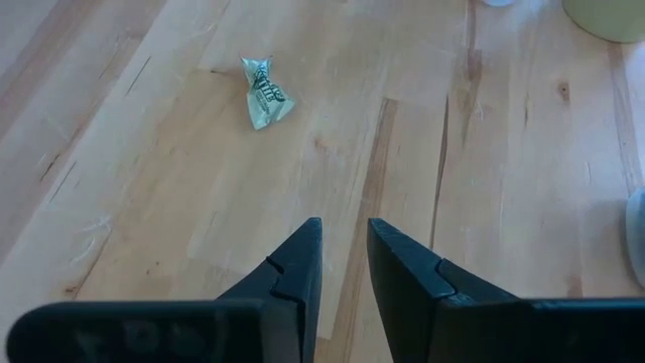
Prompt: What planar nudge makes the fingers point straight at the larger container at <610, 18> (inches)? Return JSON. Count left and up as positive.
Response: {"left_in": -8.1, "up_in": 3.3}

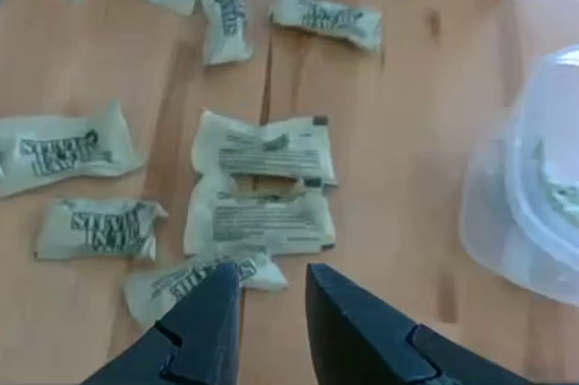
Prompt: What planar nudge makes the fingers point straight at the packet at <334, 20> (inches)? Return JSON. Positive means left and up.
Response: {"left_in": -1.4, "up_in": 2.2}

